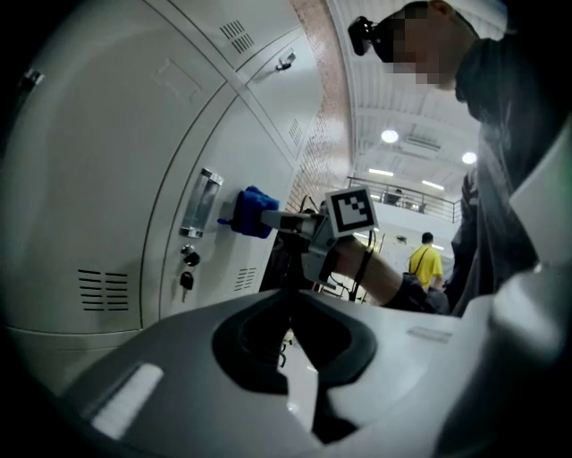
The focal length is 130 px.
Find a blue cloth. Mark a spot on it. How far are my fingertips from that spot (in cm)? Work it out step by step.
Where the fingertips would meet: at (295, 290), depth ≈ 11.0 cm
Blue cloth: at (253, 200), depth ≈ 21.6 cm
Forward = object depth - fingertip depth = 21.6 - 11.0 = 10.6 cm
Right of the fingertips ≈ -6.1 cm
Down from the fingertips ≈ -9.9 cm
Straight-line distance = √(forward² + right² + down²) = √(10.6² + (-6.1)² + (-9.9)²) = 15.7 cm
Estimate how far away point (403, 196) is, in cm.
321.7
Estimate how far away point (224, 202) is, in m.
0.223
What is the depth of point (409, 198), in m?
3.142
